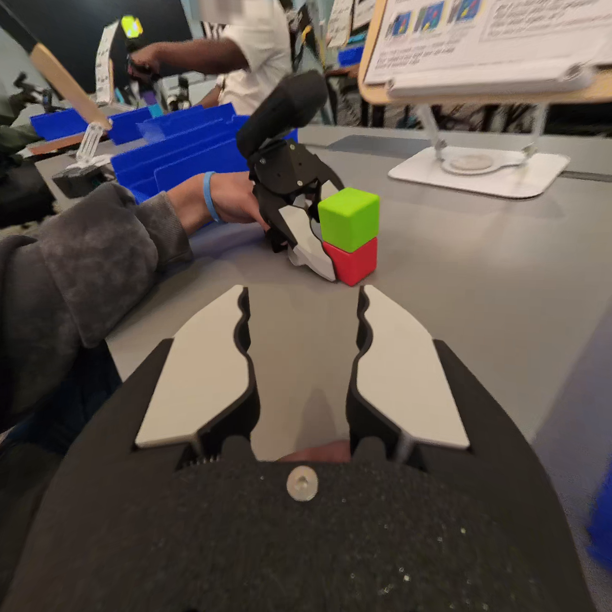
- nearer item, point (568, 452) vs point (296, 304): point (568, 452)
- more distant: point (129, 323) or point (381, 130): point (381, 130)
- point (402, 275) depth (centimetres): 27.4
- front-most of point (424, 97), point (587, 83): point (587, 83)
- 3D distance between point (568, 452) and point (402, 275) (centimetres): 17.9
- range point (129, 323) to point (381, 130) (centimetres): 73.2
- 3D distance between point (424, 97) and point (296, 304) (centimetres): 32.4
